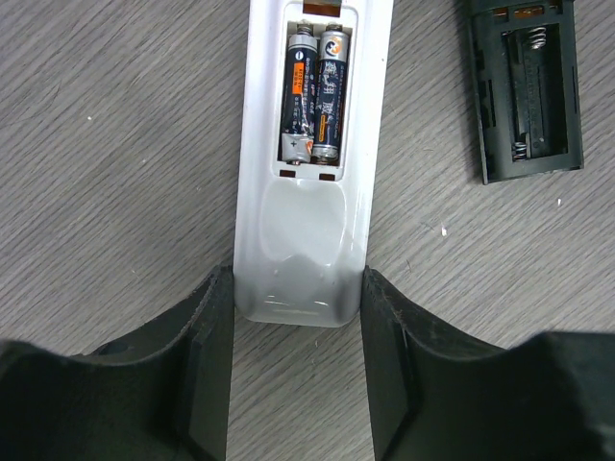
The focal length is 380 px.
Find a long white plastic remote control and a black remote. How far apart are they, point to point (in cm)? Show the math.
Long white plastic remote control: at (303, 240), depth ≈ 13.3 cm
Black remote: at (567, 96), depth ≈ 13.9 cm
Difference in the image plane ≈ 11.2 cm
Depth difference = 13.9 − 13.3 = 0.6 cm
Total distance = √(difference in the image plane² + depth difference²) = √(11.2² + 0.6²) = 11.2 cm
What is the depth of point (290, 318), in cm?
13.9
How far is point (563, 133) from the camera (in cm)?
14.1
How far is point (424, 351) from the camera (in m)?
0.067
